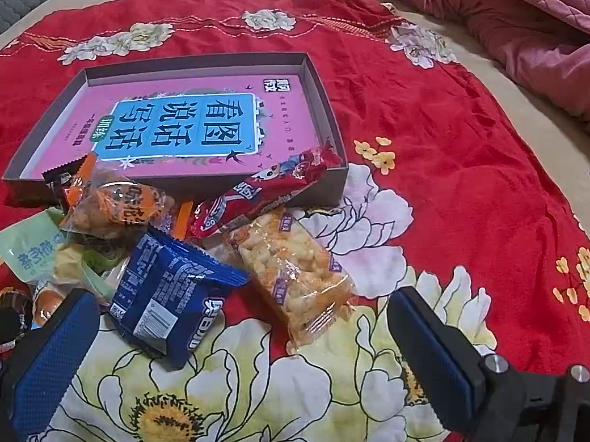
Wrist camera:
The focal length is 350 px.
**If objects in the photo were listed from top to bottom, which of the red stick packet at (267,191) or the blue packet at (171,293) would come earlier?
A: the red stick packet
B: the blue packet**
A

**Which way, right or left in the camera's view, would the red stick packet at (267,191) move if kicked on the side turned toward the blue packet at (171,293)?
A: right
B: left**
A

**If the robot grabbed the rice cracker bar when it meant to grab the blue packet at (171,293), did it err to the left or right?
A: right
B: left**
A

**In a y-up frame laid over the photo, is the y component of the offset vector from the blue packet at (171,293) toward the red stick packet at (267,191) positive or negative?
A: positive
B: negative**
A

